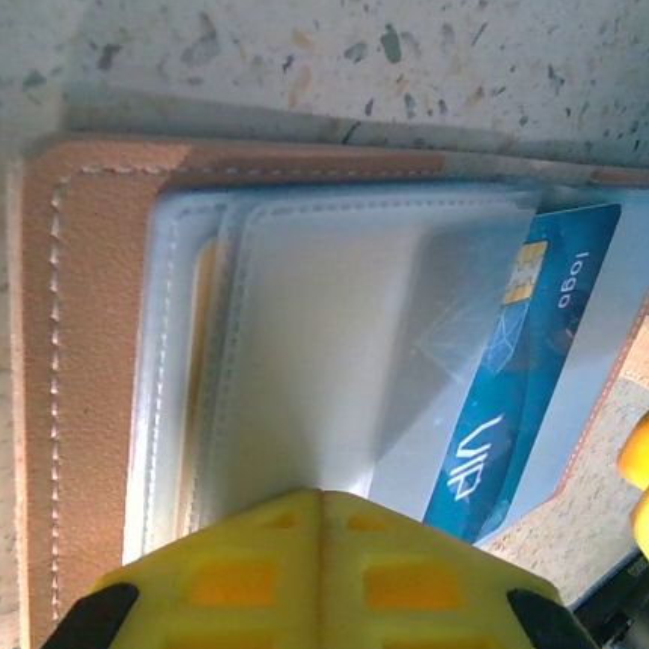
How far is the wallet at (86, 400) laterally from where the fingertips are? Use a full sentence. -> Centering the tool tip on the wallet at (86, 400) calls for a sideways translation of 2.6 centimeters left.
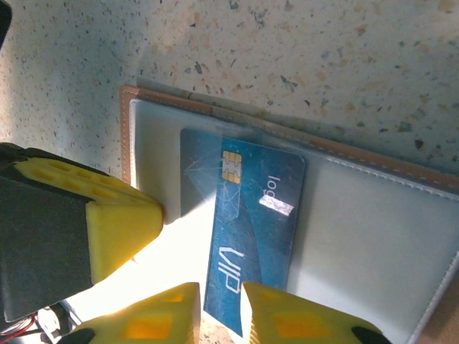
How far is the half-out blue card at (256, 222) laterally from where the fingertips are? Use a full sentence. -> Centering the tool tip on the half-out blue card at (256, 222) calls for a sideways translation of 1.3 centimeters right.
